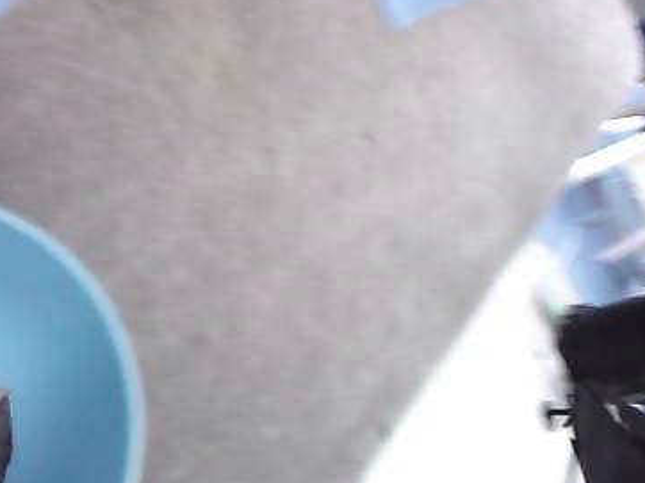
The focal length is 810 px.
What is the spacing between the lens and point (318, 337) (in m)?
0.382

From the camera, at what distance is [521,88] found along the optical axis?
24.41 inches

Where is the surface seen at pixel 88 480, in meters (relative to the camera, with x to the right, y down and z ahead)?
(-0.066, 0.067, 0.227)

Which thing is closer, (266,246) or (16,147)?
(16,147)

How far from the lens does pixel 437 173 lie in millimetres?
499

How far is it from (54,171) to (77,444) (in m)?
0.111

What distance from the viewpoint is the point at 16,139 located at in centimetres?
29.2

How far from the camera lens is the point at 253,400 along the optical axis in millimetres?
343

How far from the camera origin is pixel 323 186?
414mm

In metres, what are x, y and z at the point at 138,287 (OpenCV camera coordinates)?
(-0.072, 0.018, 0.314)

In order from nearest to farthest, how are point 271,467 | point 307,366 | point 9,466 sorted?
point 9,466
point 271,467
point 307,366

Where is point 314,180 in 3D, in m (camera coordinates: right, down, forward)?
(-0.004, -0.031, 0.411)

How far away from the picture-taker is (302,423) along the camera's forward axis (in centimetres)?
35.9

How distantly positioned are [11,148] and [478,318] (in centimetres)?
29.6

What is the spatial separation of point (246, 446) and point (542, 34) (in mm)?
481

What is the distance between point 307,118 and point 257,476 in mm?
183

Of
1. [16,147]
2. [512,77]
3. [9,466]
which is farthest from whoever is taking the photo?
[512,77]

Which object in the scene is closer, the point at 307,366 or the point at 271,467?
the point at 271,467

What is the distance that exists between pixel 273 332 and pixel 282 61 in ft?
0.477

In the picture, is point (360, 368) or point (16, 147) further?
point (360, 368)

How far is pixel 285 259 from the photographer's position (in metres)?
0.380

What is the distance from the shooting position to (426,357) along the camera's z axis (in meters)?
0.439

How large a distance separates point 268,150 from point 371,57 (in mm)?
124
